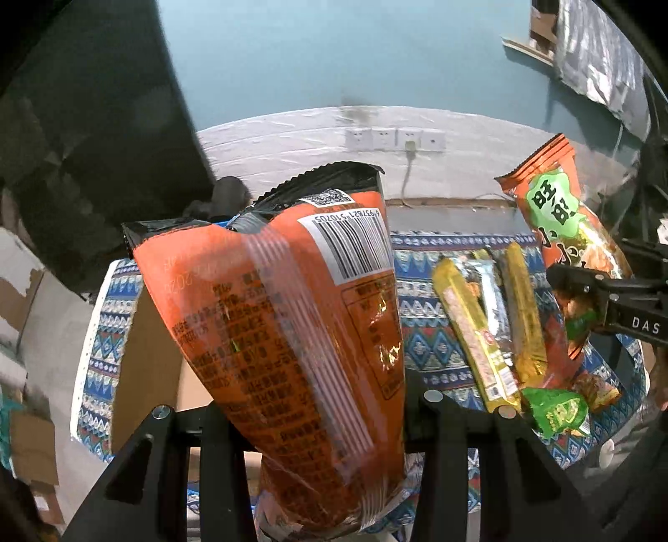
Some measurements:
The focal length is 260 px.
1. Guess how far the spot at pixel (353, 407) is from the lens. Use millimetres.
62 mm.
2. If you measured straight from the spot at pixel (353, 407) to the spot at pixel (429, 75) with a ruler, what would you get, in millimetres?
862 mm.
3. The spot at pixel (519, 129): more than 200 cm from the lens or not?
No.
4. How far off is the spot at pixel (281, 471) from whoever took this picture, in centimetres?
6 cm.
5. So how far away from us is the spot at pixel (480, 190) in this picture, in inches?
36 in.
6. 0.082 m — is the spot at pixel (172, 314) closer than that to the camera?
Yes.
